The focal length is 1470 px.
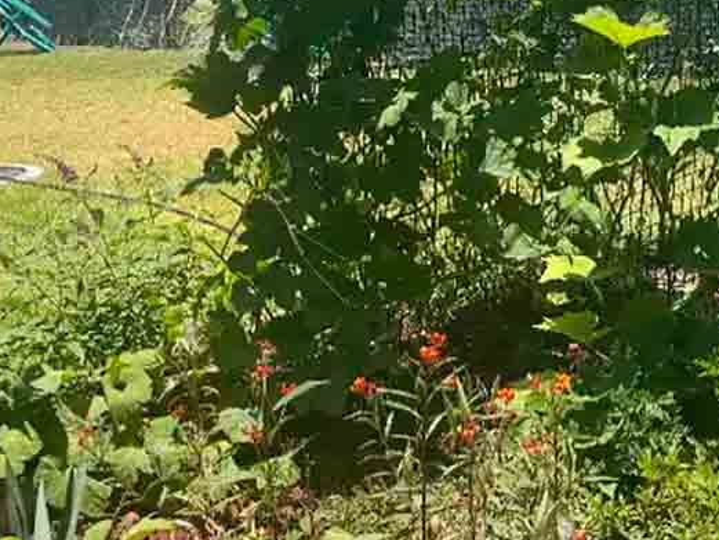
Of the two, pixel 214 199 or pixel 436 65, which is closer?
pixel 436 65

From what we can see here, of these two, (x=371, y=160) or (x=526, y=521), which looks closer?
(x=526, y=521)

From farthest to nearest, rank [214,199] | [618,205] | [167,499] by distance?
1. [214,199]
2. [618,205]
3. [167,499]

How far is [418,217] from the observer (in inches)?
188

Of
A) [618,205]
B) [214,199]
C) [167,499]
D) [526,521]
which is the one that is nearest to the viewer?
[526,521]

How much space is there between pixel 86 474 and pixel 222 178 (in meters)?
1.06

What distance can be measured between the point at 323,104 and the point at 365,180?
0.94 ft

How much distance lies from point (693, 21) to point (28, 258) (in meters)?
2.36

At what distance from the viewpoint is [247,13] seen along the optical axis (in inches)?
170

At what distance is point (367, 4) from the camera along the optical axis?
14.6 feet

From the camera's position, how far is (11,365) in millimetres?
3991

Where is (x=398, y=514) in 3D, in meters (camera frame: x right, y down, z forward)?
(0.09, 0.59, 3.54)

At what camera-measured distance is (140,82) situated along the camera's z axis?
17641mm

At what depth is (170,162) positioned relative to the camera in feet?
34.2

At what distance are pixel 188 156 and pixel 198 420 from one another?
21.1 feet

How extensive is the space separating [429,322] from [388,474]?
118 centimetres

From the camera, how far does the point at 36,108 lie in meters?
14.9

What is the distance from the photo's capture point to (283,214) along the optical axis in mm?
4161

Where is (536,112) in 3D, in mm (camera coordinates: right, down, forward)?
(527, -469, 4398)

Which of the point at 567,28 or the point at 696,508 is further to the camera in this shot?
the point at 567,28

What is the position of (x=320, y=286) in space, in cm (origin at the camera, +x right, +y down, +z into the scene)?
(-11, 5, 438)

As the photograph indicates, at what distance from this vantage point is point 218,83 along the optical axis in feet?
14.2

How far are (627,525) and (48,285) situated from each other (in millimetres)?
2554
